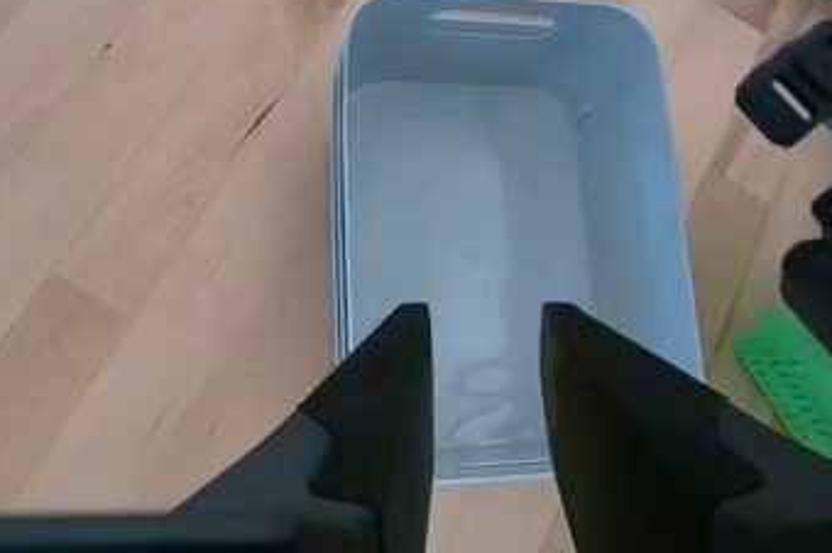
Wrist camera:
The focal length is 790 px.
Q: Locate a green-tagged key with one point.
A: This image doesn't seem to have a green-tagged key in it.
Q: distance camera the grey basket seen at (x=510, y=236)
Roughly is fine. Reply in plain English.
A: The photo places the grey basket seen at (x=510, y=236) at a depth of 0.42 meters.
